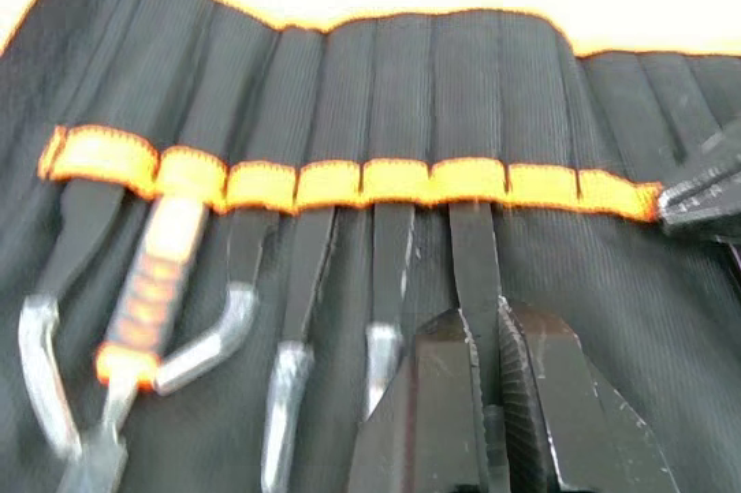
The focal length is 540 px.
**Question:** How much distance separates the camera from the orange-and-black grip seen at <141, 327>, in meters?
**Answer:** 0.097 m.

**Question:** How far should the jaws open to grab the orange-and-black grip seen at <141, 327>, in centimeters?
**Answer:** 1.1 cm.

